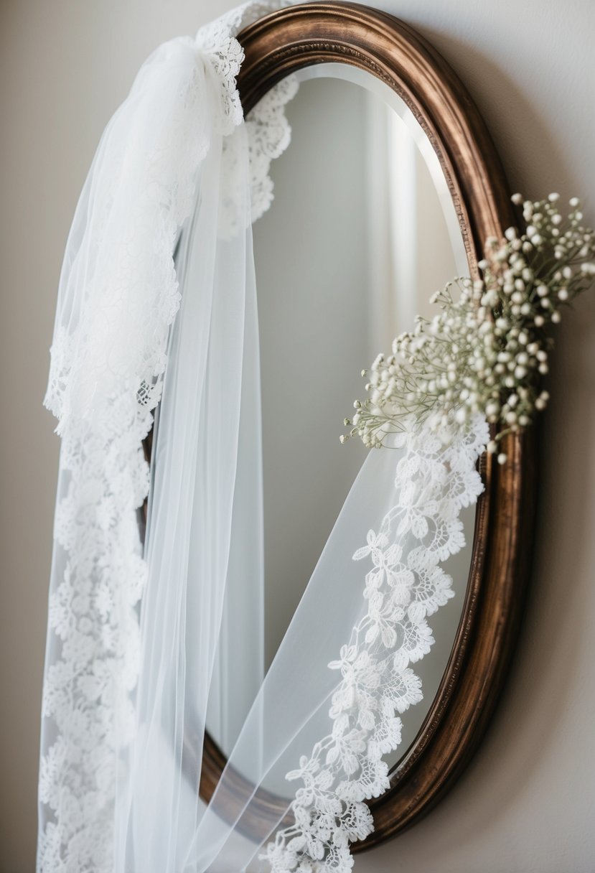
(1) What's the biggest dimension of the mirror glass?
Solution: 60.0 cm end to end.
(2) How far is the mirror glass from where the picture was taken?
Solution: Depth: 99.9 cm.
